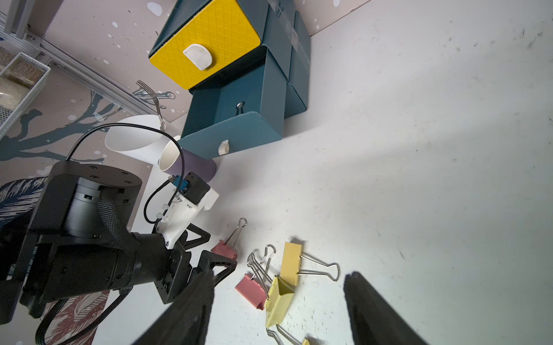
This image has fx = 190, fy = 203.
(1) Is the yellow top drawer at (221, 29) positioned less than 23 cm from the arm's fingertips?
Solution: No
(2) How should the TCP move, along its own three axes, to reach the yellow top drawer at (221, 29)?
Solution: 7.7 cm left, 13.0 cm up, 25.0 cm forward
